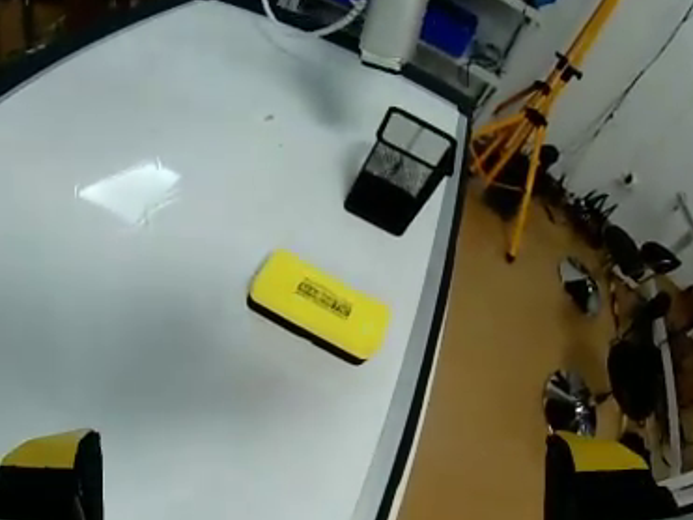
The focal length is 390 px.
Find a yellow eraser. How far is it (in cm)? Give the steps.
Pixel: (296, 296)
Edge pixels: (259, 274), (381, 342)
Apparent size = √((381 − 259)² + (342 − 274)²) = 140 px
True size ≈ 11.0 cm
Distance = focal length × true size ÷ apparent size = 390 × 11.0 ÷ 140 = 30.6 cm
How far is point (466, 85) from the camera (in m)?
2.030
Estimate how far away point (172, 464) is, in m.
0.227
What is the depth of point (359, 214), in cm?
41.0
